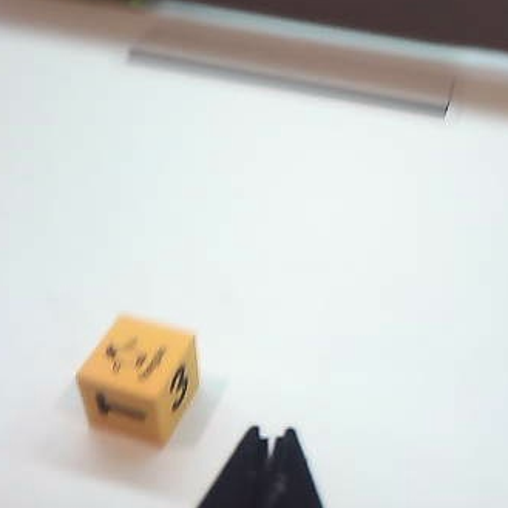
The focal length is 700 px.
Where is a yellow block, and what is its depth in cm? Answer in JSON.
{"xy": [139, 379], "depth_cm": 39.1}
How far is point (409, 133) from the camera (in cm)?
70.4
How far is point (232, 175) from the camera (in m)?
0.63
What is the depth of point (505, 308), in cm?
51.9
